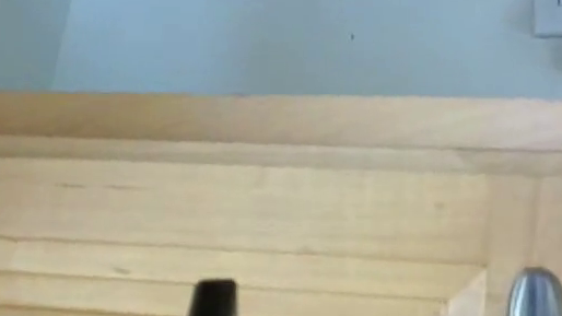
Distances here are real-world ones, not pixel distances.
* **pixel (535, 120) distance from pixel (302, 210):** 7.9 centimetres
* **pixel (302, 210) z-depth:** 23.6 centimetres
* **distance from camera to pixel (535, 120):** 25.0 centimetres
